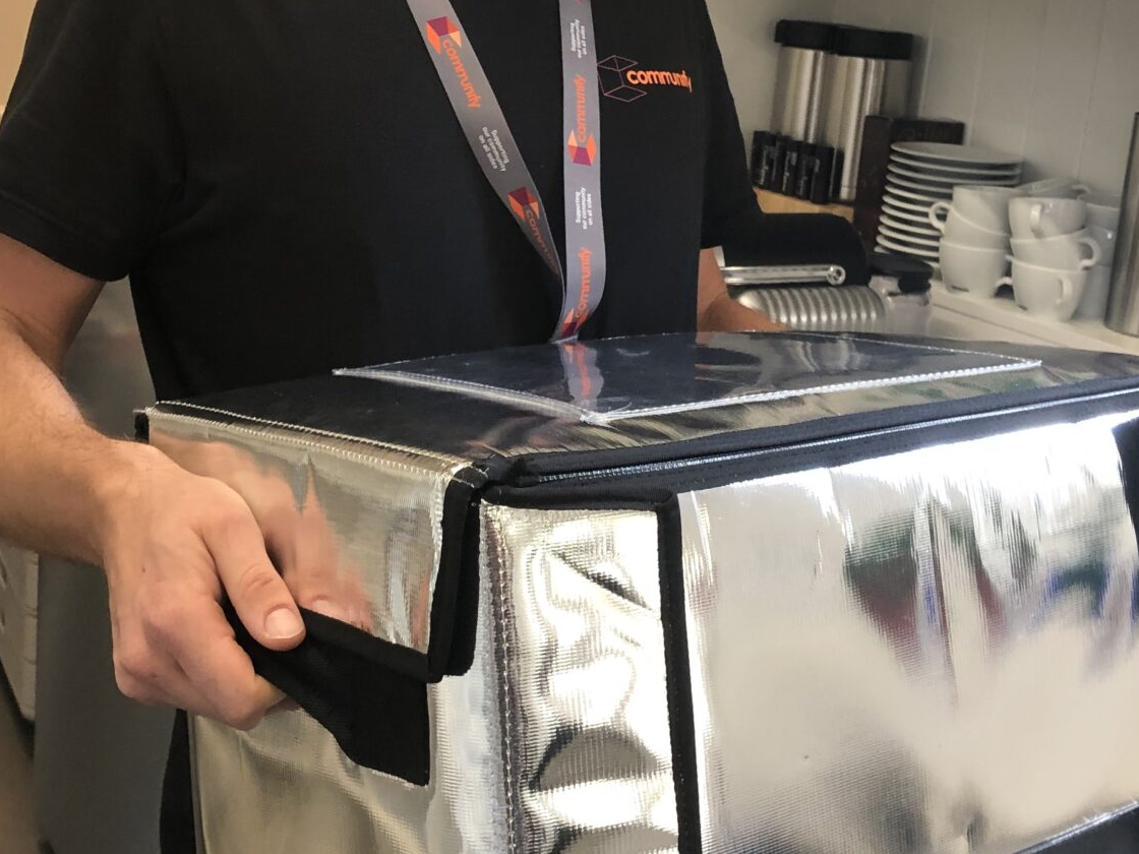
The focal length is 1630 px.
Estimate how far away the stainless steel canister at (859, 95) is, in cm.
201.8
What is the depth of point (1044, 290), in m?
1.70
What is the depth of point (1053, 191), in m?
1.79
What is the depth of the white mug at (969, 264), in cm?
179.6
